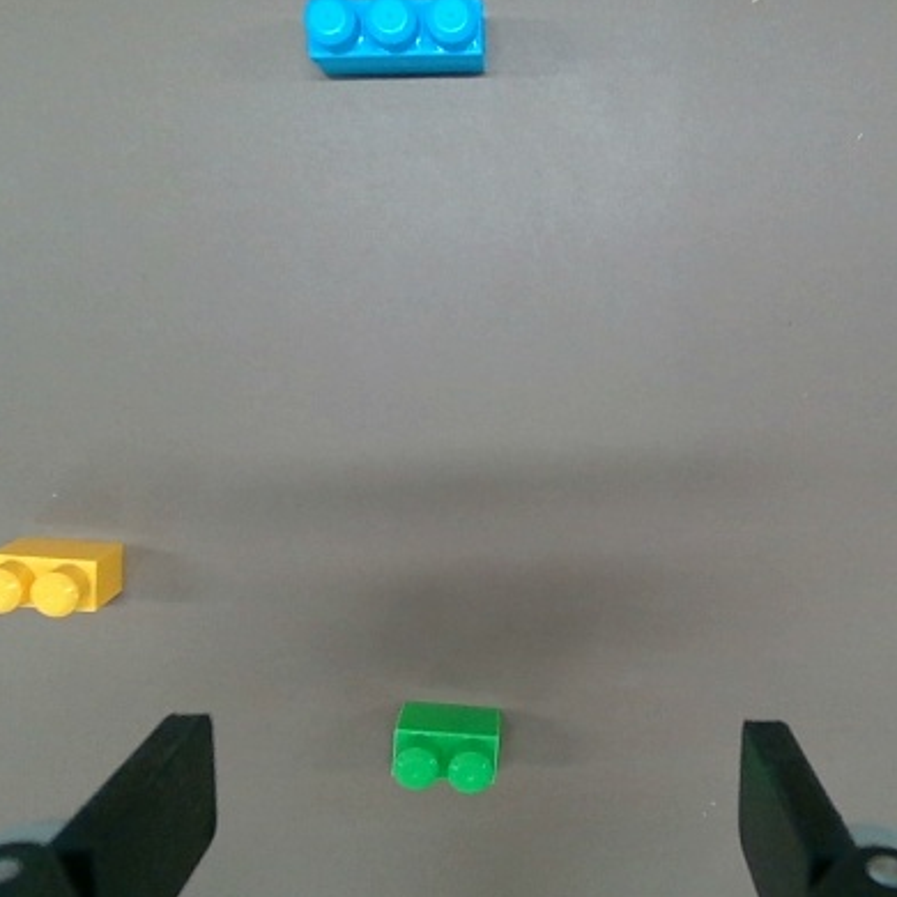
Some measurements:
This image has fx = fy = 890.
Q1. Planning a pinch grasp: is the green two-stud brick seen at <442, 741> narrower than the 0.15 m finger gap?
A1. Yes

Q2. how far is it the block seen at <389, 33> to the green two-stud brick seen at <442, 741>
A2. 0.40 m

